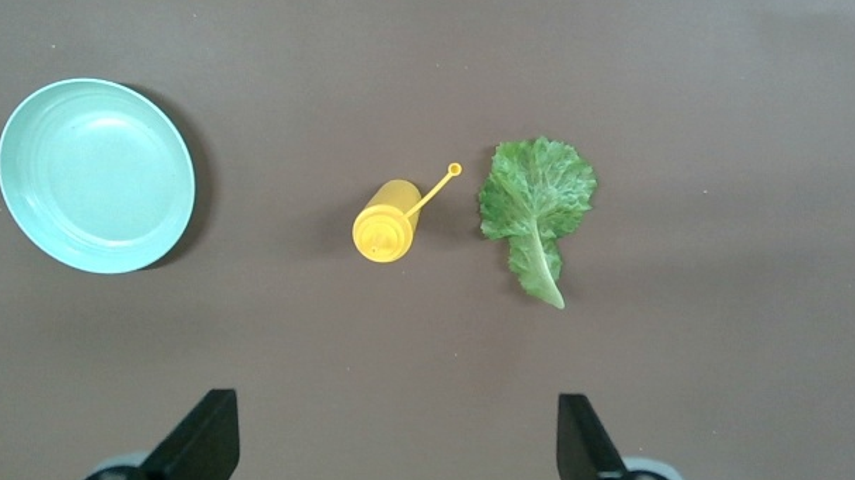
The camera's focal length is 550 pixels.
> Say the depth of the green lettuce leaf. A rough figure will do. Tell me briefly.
In camera coordinates, the green lettuce leaf has a depth of 21in.
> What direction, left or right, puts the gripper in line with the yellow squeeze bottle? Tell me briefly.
From the hand's current position, the yellow squeeze bottle is to the left.
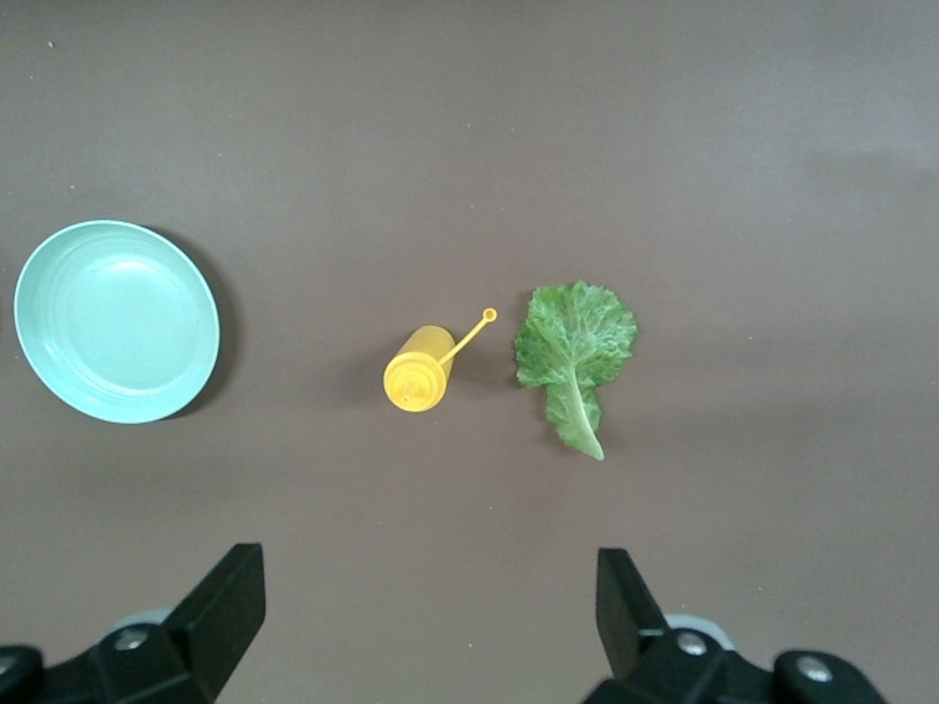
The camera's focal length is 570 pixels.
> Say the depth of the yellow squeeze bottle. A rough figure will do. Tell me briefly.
In camera coordinates, the yellow squeeze bottle has a depth of 17in.
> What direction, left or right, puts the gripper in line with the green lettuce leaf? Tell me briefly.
From the hand's current position, the green lettuce leaf is to the right.
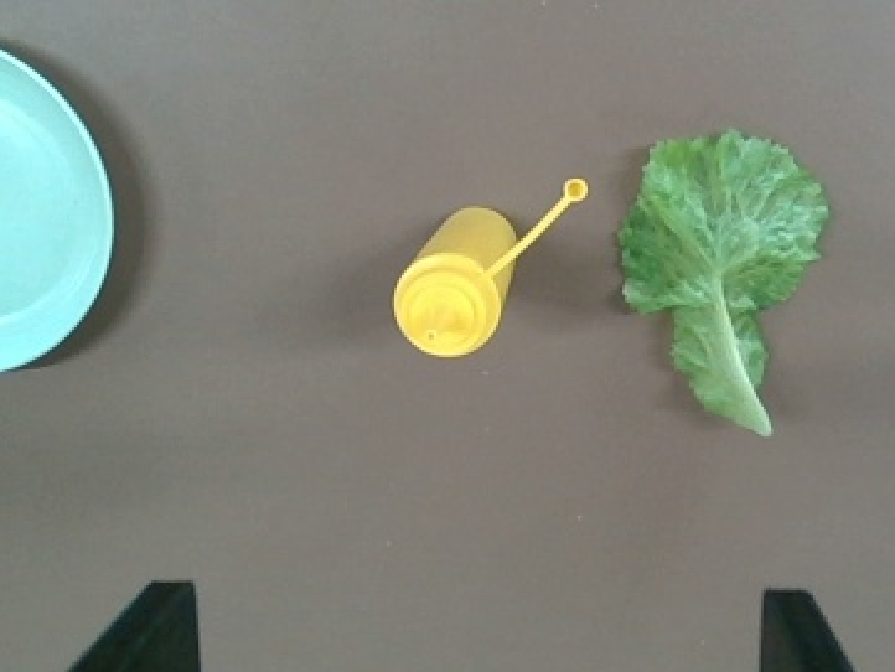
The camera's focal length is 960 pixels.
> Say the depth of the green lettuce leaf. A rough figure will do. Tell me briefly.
In camera coordinates, the green lettuce leaf has a depth of 21in.
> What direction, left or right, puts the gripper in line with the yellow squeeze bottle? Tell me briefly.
From the hand's current position, the yellow squeeze bottle is to the left.
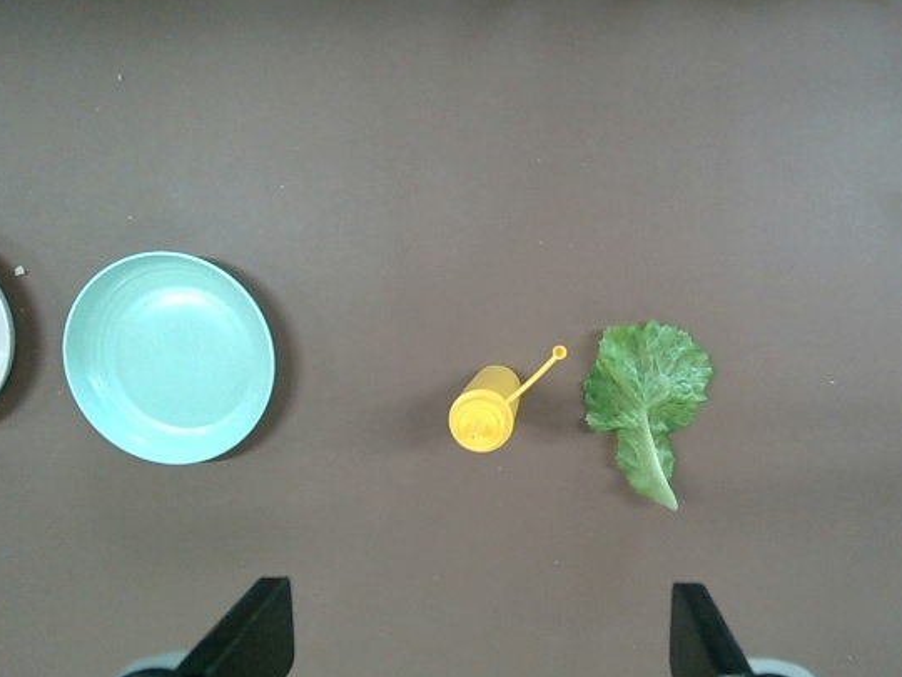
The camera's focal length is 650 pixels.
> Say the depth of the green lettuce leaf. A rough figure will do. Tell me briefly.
In camera coordinates, the green lettuce leaf has a depth of 23in.
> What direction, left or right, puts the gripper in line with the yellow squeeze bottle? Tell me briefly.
From the hand's current position, the yellow squeeze bottle is to the left.
